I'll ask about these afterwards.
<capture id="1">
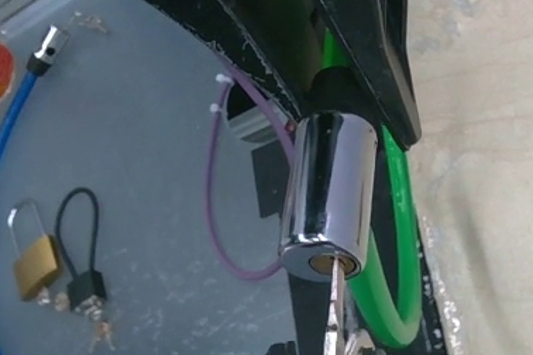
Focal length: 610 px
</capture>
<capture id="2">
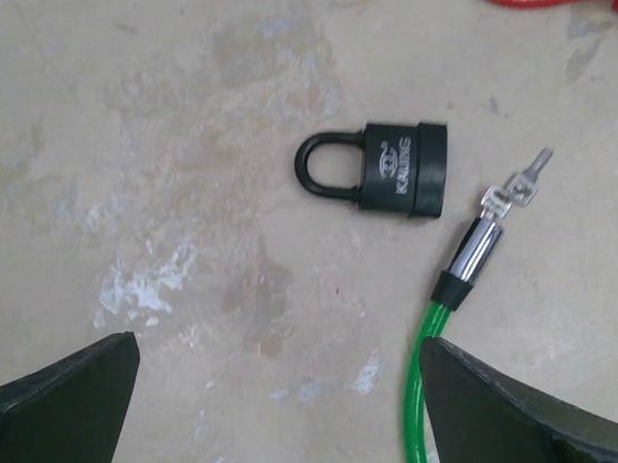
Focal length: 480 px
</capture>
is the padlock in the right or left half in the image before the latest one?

left

